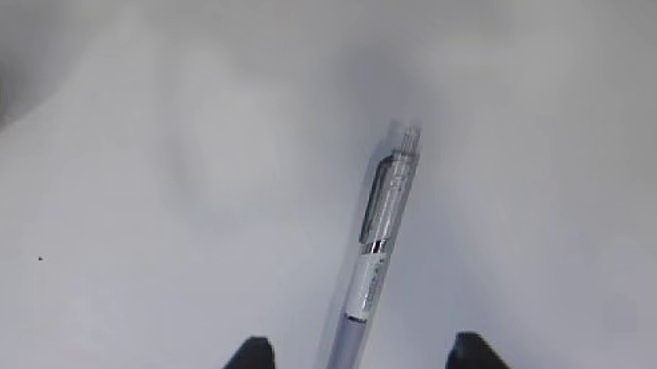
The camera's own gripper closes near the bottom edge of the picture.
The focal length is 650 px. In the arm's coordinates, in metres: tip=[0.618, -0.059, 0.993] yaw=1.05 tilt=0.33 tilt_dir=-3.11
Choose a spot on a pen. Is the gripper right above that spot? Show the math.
Pen: at (395, 172)
Spot straight below the gripper: (420, 210)
Offset right in the image ≈ -0.012 m
Offset up in the image ≈ 0.019 m
Image right, in the arm's axes = (cos(yaw), sin(yaw)) = (cos(1.05), sin(1.05)) = (0.498, 0.867)
Image up, in the arm's axes = (-sin(yaw), cos(yaw)) = (-0.867, 0.498)
Move = offset right * image right + offset up * image up = -0.012 * (0.498, 0.867) + 0.019 * (-0.867, 0.498) = (-0.022, -0.001) m
New position = tip + move = (0.618, -0.059) + (-0.022, -0.001) = (0.596, -0.060) m
Length of the move = sqrt((-0.022)^2 + (-0.001)^2) = 0.022 m
Lined up (within 0.02 m)? 0.022 >= 0.02, so no
